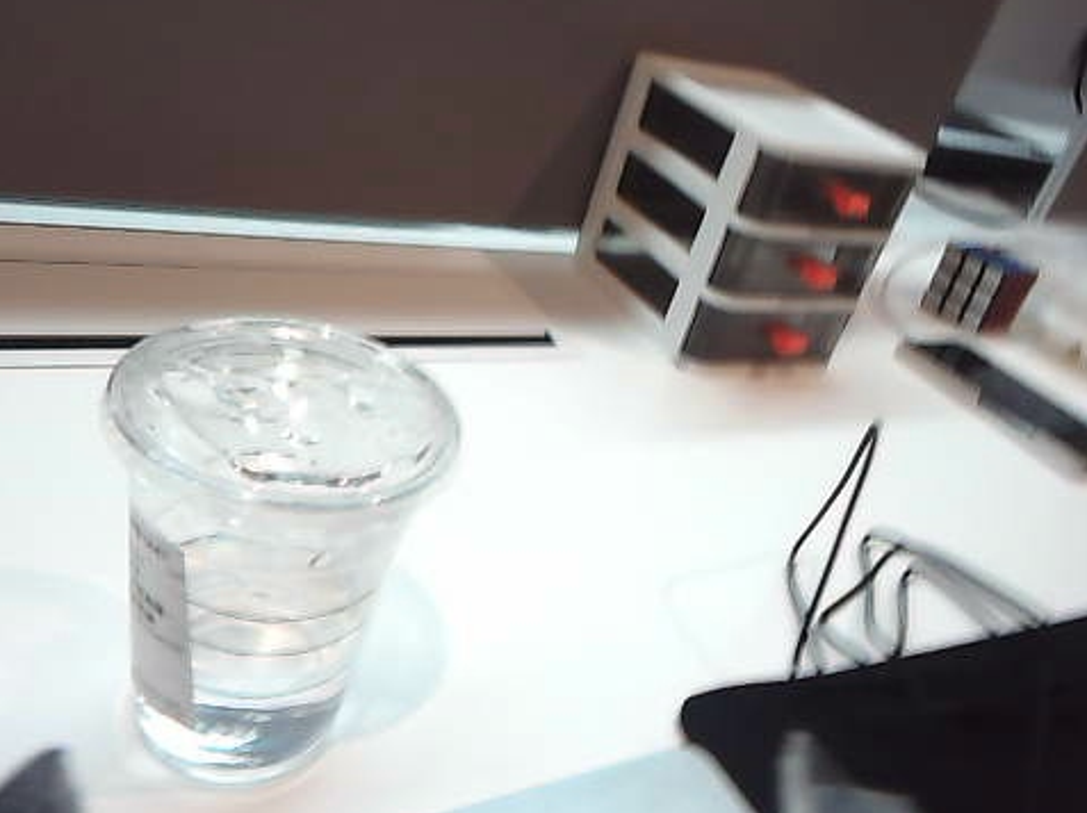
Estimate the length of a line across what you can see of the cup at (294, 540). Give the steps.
Physical size ≈ 13.7 cm
Endpoints: (273, 319), (314, 747)
Size in pixels = √((314 - 273)² + (747 - 319)²) = 430 px
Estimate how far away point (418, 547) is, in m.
0.44
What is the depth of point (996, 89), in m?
1.42
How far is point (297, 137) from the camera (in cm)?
63.7
